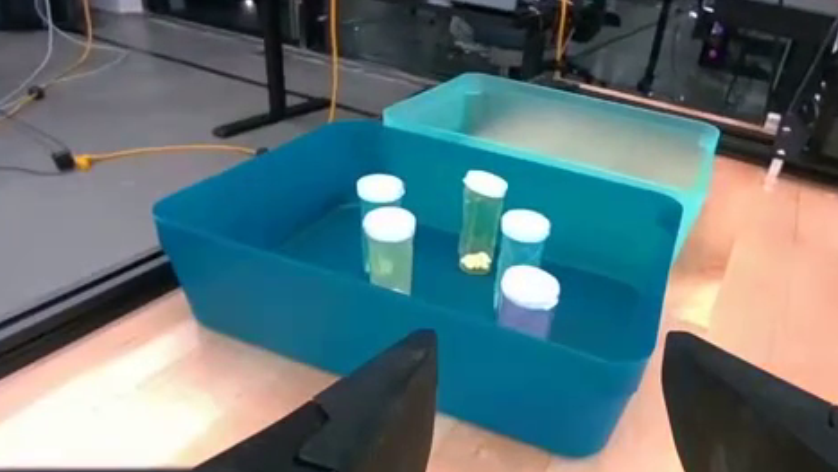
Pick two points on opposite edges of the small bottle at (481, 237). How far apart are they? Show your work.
Actual span ~ 7.0 cm
Endpoints: (479, 274), (486, 172)
Apparent span = sqrt((486 - 479)**2 + (274 - 172)**2) = 102 px
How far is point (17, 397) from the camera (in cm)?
26.7
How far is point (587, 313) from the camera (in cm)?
36.8
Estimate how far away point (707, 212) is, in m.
0.53
